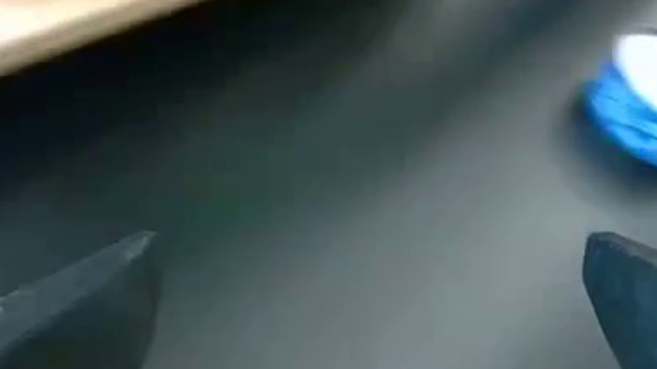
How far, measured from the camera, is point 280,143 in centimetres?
24.9

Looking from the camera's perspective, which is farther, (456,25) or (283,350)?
(456,25)

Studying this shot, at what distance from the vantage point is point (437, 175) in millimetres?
261

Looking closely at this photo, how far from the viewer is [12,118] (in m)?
0.223

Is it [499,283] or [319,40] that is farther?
[319,40]

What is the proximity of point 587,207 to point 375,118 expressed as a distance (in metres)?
0.113

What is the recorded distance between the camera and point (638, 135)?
28.9 cm

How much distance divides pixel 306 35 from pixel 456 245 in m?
0.134

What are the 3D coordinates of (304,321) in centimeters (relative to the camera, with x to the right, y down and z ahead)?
(-0.9, 5.0, 20.7)

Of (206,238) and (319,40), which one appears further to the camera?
(319,40)

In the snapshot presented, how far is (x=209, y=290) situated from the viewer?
0.674 ft

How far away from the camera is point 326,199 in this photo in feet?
0.783

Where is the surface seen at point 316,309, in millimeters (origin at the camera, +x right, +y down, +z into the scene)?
(-4, 46, 211)

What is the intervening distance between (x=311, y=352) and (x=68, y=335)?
13.7cm

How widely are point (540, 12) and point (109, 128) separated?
0.908 feet

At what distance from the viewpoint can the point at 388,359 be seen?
8.17 inches

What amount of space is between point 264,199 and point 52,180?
0.269 ft

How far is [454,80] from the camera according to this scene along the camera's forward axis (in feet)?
0.988

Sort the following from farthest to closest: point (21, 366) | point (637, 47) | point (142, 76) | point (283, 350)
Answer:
point (637, 47) → point (142, 76) → point (283, 350) → point (21, 366)

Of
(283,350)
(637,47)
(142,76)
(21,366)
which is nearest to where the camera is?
(21,366)

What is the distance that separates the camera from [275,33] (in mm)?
287

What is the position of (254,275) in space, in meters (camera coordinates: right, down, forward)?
(-0.028, 0.034, 0.213)

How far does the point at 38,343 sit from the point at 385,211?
0.608ft
